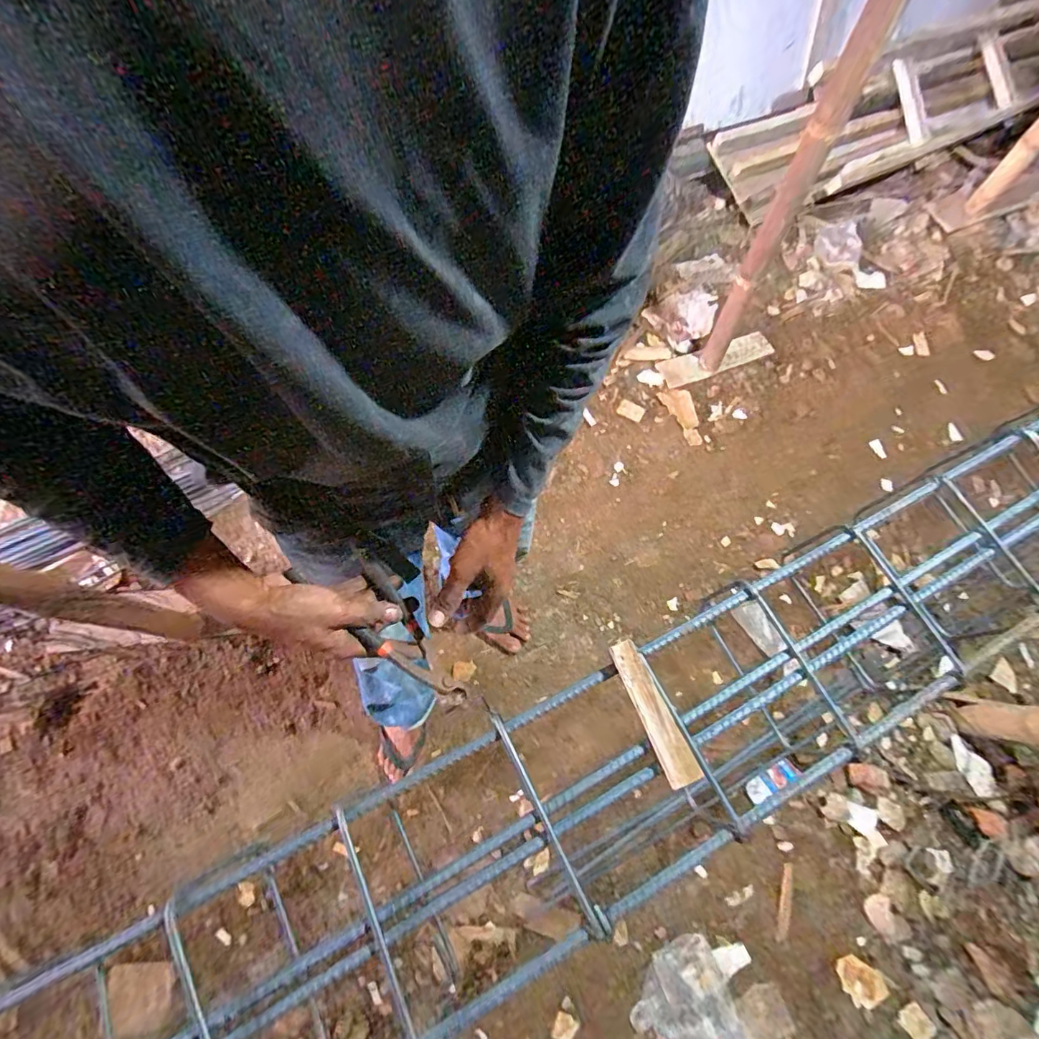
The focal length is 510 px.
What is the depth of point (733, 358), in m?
1.600
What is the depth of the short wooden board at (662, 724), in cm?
51.1
